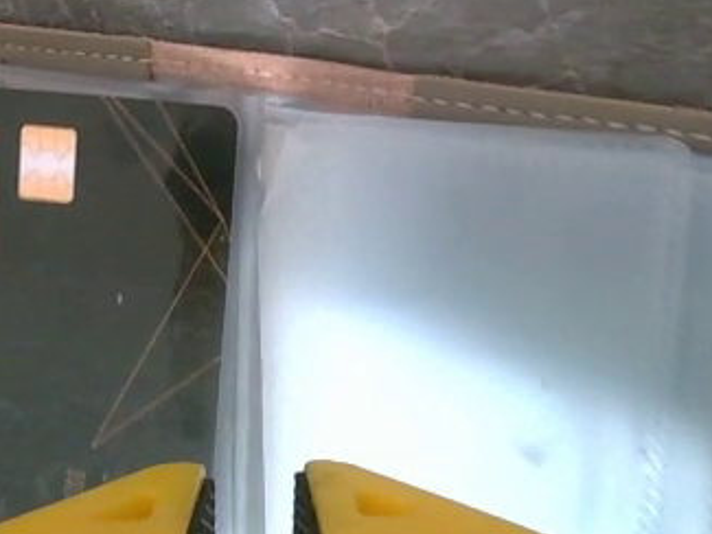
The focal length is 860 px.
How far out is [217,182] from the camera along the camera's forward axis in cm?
12.2

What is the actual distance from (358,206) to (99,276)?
0.145ft

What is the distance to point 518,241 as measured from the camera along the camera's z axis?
0.110 metres

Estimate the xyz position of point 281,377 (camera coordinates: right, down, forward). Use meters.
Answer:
(-0.011, 0.016, 0.127)

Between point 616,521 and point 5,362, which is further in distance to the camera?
point 5,362

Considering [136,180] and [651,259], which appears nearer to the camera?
[651,259]

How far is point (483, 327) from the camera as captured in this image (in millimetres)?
114

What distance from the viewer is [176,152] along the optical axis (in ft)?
0.402

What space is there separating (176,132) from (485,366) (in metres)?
0.054

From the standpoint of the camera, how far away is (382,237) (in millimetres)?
116

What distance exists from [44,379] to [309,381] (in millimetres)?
47

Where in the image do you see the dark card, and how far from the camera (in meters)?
(71, 318), 0.134 meters

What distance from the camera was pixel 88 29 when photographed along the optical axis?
0.134 m

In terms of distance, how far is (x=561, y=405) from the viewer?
0.114 m

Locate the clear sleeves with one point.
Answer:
(485, 360)

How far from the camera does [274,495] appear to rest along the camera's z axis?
0.441ft

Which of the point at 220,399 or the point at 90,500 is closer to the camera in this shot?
the point at 90,500

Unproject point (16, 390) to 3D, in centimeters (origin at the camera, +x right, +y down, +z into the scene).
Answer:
(-5.8, 2.1, 14.2)

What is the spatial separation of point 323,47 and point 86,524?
0.073m
